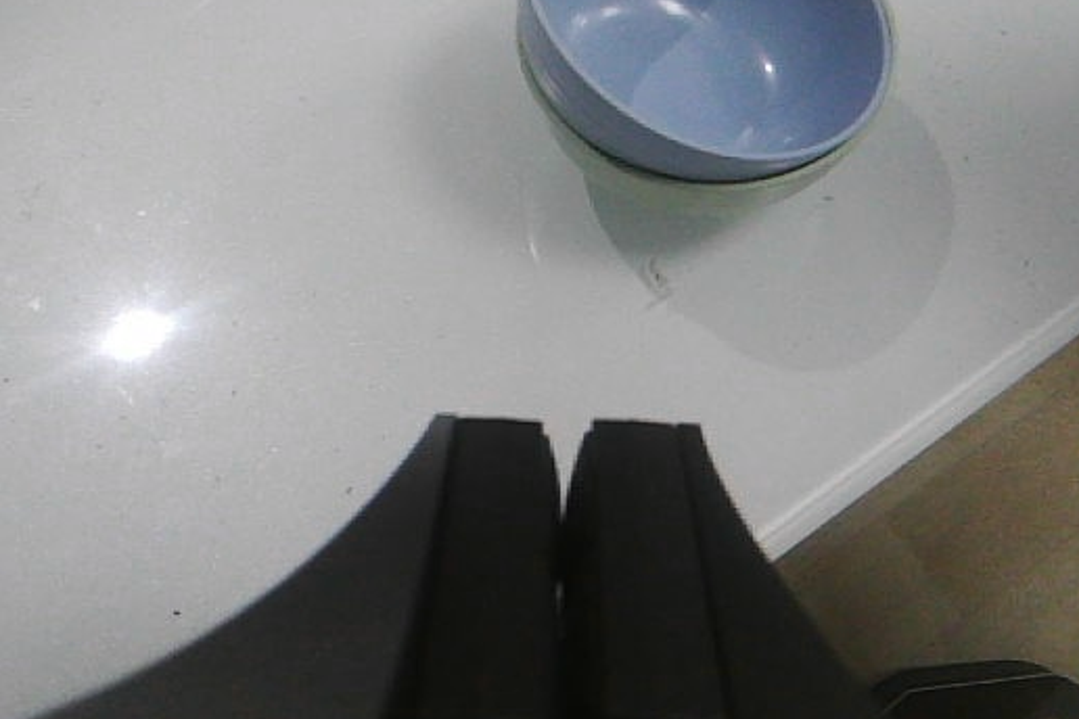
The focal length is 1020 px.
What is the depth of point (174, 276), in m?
0.38
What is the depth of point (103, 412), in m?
0.35
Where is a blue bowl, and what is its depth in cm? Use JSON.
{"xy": [703, 34], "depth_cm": 41.2}
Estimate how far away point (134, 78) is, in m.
0.42
